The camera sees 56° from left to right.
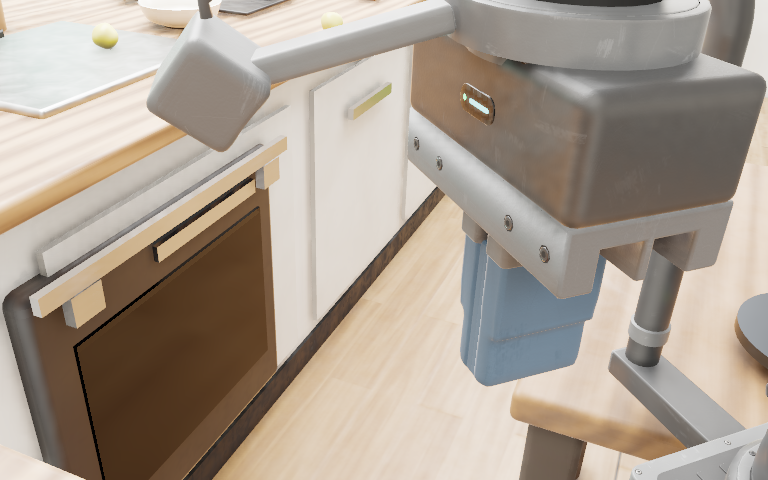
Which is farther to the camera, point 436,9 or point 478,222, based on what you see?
point 478,222

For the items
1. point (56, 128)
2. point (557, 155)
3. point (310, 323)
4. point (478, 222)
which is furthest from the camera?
point (310, 323)

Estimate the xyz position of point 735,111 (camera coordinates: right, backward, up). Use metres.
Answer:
(0.085, -0.175, 0.031)

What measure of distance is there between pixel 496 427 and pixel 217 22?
1789 millimetres

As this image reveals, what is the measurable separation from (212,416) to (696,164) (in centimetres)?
151.2

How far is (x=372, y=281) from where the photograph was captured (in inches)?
95.40

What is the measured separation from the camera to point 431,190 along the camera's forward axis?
287.1 cm

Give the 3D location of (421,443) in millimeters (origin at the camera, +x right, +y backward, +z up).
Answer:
(93, -1804, -505)

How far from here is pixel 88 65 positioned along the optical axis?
1.374m

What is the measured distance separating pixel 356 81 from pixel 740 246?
3.734ft

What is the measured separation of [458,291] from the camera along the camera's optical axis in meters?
2.406

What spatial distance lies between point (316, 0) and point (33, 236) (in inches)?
48.42

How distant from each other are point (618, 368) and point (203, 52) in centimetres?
62.2

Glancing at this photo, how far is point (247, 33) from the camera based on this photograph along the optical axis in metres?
1.683

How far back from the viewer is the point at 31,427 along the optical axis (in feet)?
3.673

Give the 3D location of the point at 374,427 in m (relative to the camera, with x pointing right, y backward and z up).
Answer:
(-0.024, -1.847, -0.476)

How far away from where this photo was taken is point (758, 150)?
3602mm

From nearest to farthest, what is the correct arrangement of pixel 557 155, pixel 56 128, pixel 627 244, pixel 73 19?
1. pixel 557 155
2. pixel 627 244
3. pixel 56 128
4. pixel 73 19

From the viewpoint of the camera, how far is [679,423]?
0.639 m

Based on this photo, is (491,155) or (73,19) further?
(73,19)

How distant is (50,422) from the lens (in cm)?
111.3

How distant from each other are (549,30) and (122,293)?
3.723 feet

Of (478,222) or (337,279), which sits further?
(337,279)
